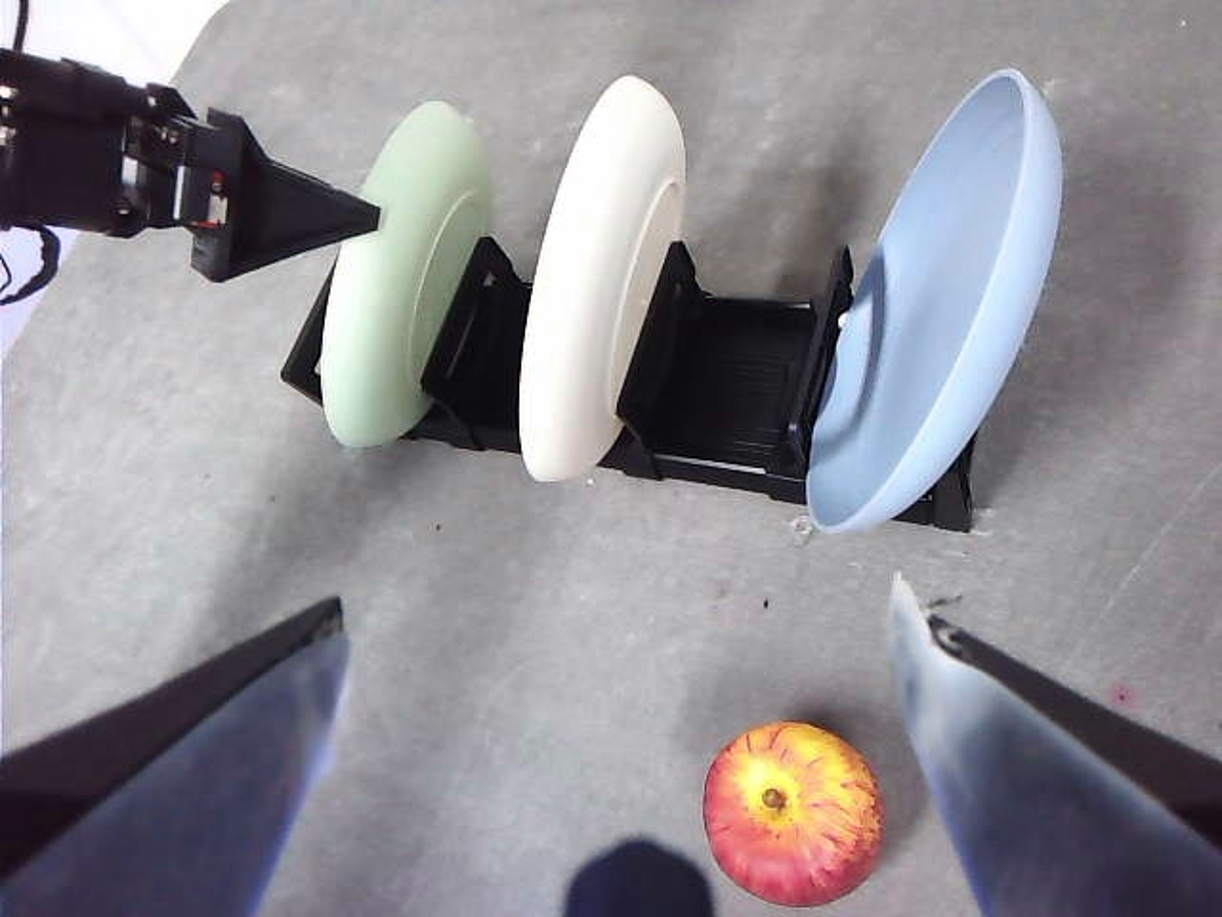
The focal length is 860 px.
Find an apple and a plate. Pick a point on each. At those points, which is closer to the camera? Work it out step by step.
Apple: at (791, 791), depth ~ 34.6 cm
Plate: at (948, 295), depth ~ 38.9 cm
Compare the depths: 34.6 < 38.9
Closer: apple
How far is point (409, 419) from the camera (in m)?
0.488
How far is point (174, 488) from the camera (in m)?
0.648
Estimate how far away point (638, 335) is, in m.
0.437
